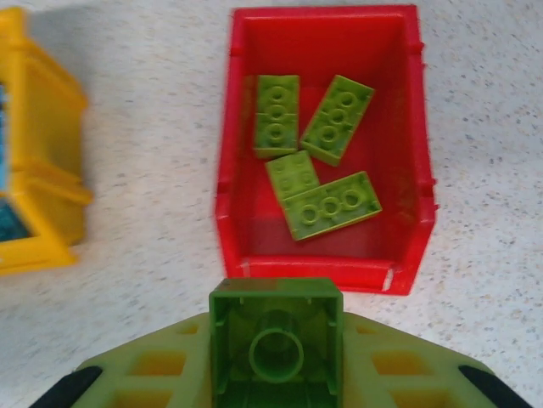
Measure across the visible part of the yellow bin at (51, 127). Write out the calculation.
True size ≈ 15.6 cm
Opposite edges: (45, 53), (45, 268)
Size in pixels = 268 − 53 = 215 px
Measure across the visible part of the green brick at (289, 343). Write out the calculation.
True size ≈ 3.0 cm
Opposite edges: (209, 343), (342, 343)
Size in pixels = 342 − 209 = 133 px
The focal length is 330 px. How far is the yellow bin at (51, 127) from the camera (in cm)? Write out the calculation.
Depth = focal length × true size ÷ size in pixels = 330 × 15.6 ÷ 215 = 23.9 cm
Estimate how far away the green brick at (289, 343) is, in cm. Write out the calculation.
Depth = focal length × true size ÷ size in pixels = 330 × 3.0 ÷ 133 = 7.4 cm
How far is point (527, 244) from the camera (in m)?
0.244
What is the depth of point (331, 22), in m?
0.213
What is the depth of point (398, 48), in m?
0.215
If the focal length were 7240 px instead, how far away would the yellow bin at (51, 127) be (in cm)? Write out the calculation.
Depth = focal length × true size ÷ size in pixels = 7240 × 15.6 ÷ 215 = 525.3 cm
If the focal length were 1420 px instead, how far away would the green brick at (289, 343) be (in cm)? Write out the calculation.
Depth = focal length × true size ÷ size in pixels = 1420 × 3.0 ÷ 133 = 32.0 cm
